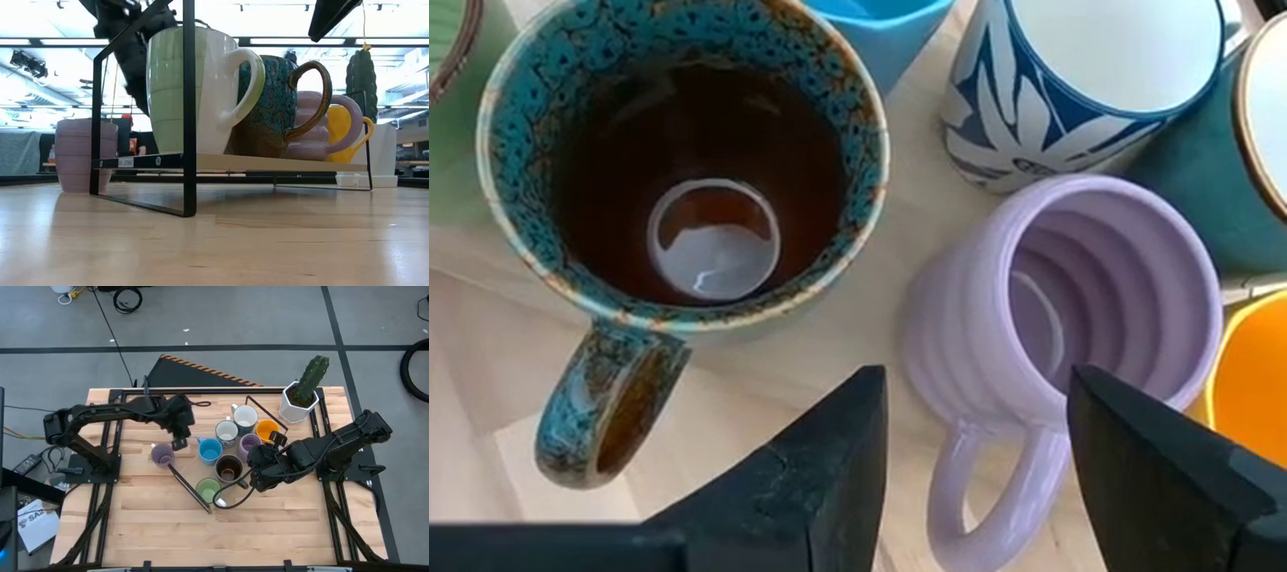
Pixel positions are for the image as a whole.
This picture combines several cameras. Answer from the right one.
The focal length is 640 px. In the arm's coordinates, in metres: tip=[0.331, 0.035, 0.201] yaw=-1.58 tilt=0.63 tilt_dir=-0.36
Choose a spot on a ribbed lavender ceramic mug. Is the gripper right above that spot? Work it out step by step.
Ribbed lavender ceramic mug: pixel (1067, 316)
Where the gripper would land: (907, 402)
Gap right in the image ≈ 0.095 m
Gap up in the image ≈ 0.043 m
Image right, in the arm's axes = (cos(yaw), sin(yaw)) = (cos(-1.58), sin(-1.58)) = (-0.009, -1.000)
Image up, in the arm's axes = (-sin(yaw), cos(yaw)) = (1.000, -0.009)
Move = gap right × image right + gap up × image up = 0.095 × (-0.009, -1.000) + 0.043 × (1.000, -0.009) = (0.042, -0.095) m
New position = tip + move = (0.331, 0.035) + (0.042, -0.095) = (0.373, -0.060) m
Distance to move = √(0.042² + (-0.095)²) = 0.104 m
Lined up (within 0.02 m)? 0.104 ≥ 0.02, so no
